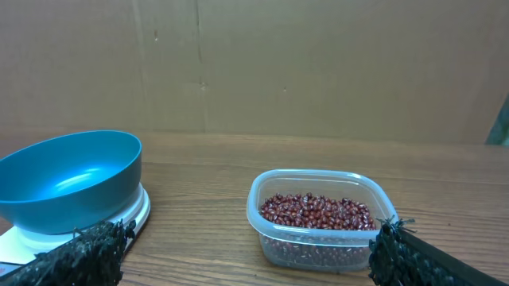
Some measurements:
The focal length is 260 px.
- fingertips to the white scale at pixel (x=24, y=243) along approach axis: 14 cm
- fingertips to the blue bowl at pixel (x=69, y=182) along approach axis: 24 cm
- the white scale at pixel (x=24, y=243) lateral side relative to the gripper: left
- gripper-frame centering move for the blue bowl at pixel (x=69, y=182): 27 cm left, then 14 cm down
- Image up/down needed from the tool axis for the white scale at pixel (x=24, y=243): down
